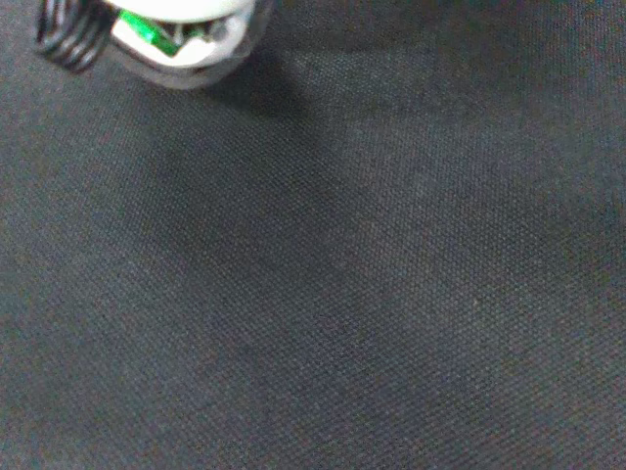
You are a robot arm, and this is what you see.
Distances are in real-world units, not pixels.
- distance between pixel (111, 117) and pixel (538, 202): 9 centimetres
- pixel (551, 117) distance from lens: 12 centimetres
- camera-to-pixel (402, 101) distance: 12 centimetres
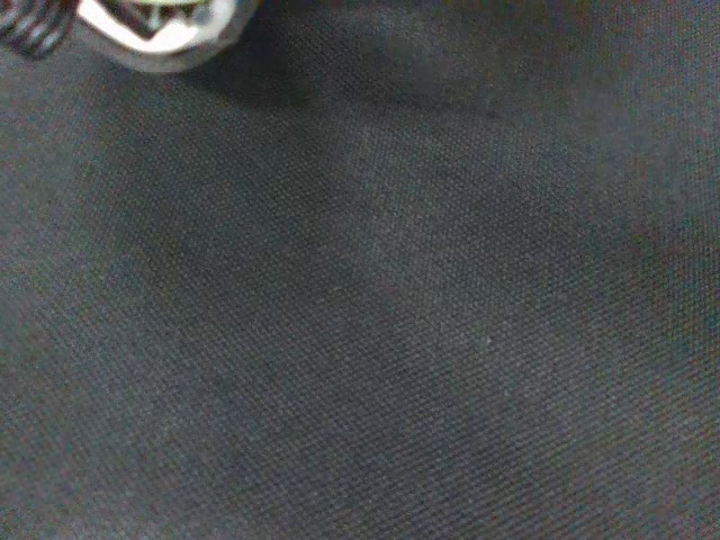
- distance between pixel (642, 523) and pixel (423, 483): 3 centimetres
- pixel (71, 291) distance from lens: 10 centimetres
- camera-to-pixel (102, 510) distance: 9 centimetres
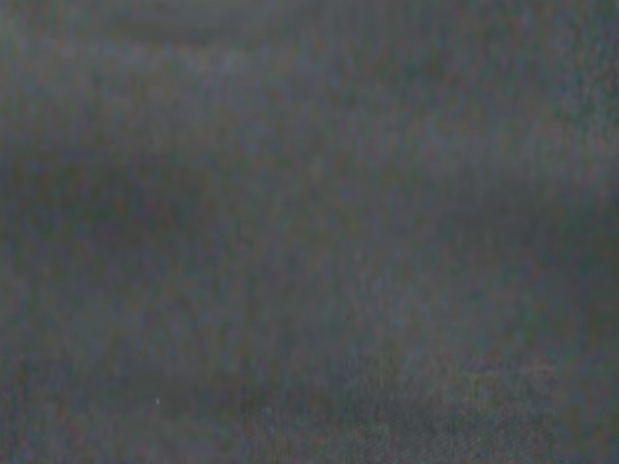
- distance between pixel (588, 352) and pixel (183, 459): 8 centimetres
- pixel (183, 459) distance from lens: 19 centimetres
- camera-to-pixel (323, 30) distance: 24 centimetres
